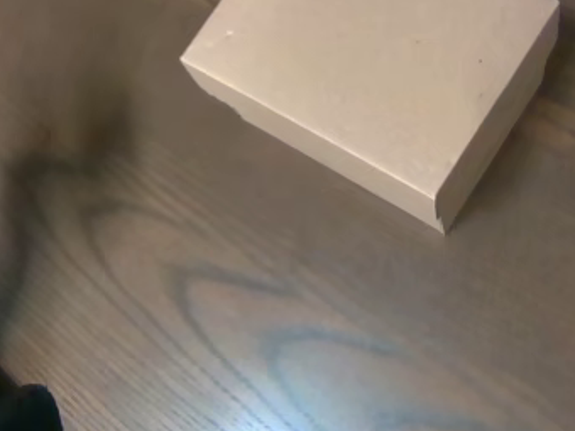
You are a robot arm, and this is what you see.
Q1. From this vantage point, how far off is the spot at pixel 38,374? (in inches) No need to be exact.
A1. ~18 inches

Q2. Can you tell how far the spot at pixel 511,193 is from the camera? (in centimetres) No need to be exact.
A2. ~38 centimetres

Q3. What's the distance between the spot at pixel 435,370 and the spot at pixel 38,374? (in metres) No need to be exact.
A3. ~0.33 metres

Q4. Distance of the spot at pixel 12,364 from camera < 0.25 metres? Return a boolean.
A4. false

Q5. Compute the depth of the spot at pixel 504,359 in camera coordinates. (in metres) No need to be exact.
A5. ~0.35 metres

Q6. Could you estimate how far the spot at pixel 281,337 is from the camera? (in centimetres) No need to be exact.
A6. ~41 centimetres

